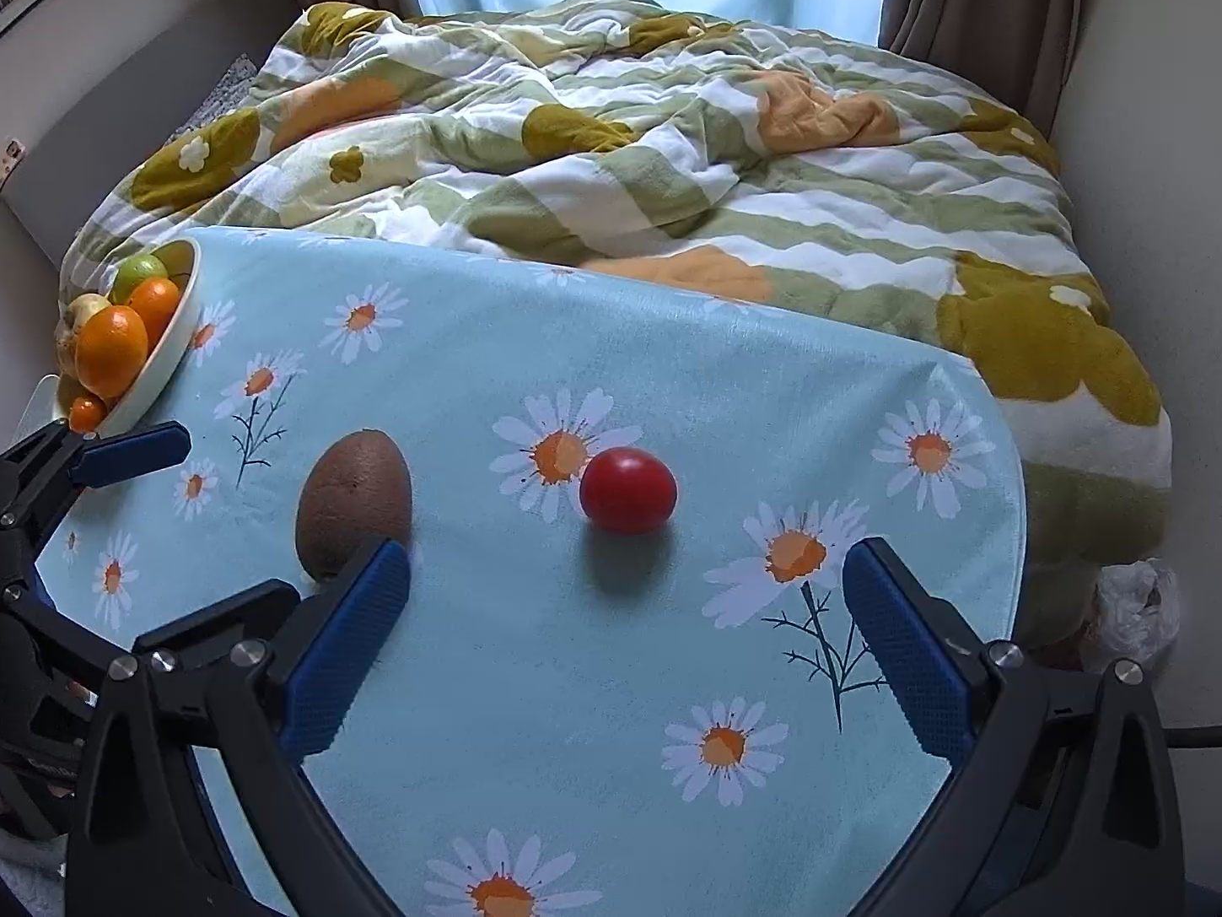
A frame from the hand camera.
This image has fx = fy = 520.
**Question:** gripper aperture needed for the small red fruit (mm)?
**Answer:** 33

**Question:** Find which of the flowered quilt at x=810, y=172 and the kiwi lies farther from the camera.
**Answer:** flowered quilt

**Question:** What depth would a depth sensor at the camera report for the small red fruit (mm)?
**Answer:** 171

